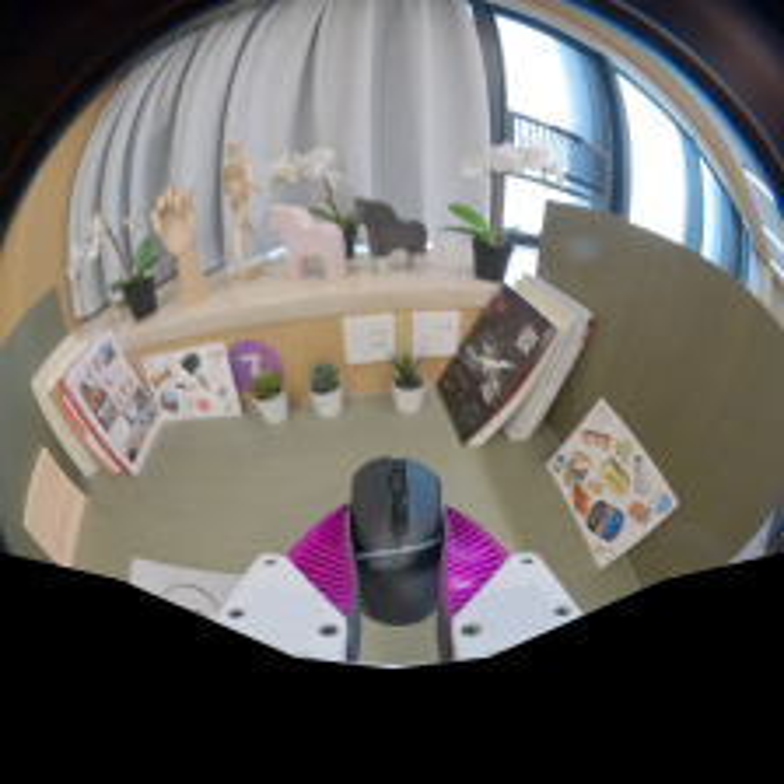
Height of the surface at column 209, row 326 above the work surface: 180 mm.
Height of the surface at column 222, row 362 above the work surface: 109 mm.
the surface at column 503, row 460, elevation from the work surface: 0 mm.
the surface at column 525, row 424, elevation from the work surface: 39 mm.
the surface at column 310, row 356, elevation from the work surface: 95 mm.
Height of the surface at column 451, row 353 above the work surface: 77 mm.
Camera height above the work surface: 373 mm.
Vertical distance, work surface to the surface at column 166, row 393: 63 mm.
